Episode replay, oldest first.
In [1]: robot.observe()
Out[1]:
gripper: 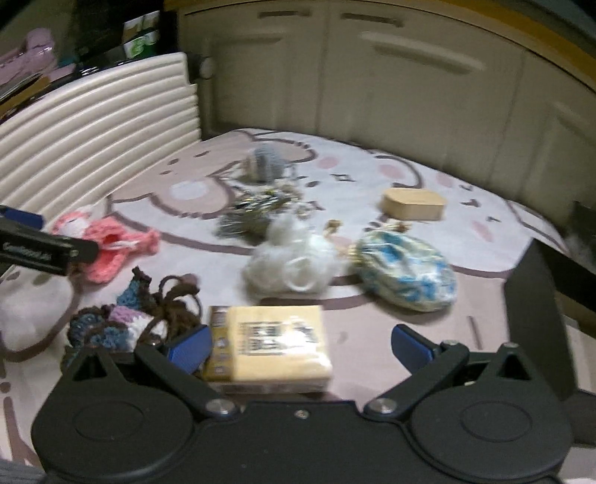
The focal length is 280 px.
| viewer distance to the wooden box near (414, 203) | 12 in |
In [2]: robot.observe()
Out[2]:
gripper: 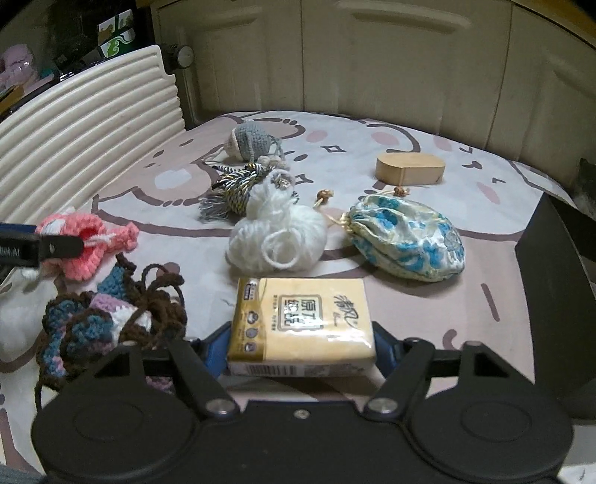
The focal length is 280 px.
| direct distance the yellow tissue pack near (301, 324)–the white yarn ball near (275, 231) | 3 in |
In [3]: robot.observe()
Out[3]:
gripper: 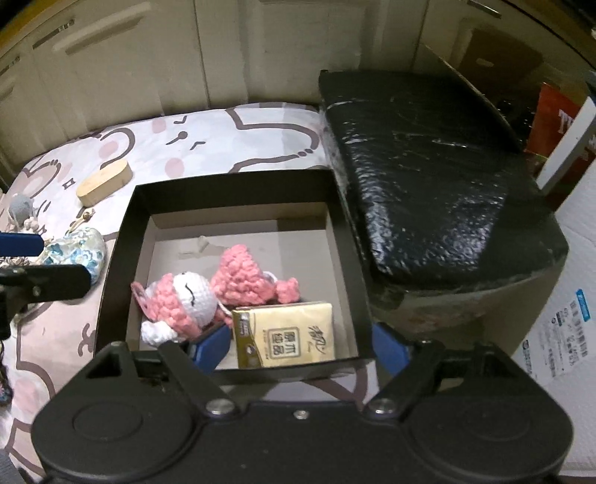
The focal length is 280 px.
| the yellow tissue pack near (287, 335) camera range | 8 in |
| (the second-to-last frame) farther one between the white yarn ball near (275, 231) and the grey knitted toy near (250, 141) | the grey knitted toy |
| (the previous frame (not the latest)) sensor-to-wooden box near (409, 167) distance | 11 in |
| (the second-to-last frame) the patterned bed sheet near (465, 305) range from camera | 7 in |
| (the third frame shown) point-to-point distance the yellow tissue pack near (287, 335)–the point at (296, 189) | 6 in |
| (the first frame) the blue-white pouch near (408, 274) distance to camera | 8 in |
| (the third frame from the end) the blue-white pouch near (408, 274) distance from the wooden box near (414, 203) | 5 in |
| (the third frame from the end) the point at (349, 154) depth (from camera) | 18 in |
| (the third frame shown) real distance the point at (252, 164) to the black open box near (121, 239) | 8 in |
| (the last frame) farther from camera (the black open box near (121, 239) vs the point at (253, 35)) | the point at (253, 35) |
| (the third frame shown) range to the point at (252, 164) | 13 in |
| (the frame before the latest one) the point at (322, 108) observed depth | 18 in |
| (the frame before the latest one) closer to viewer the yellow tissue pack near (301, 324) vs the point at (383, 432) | the point at (383, 432) |
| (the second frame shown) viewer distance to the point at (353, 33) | 13 in |
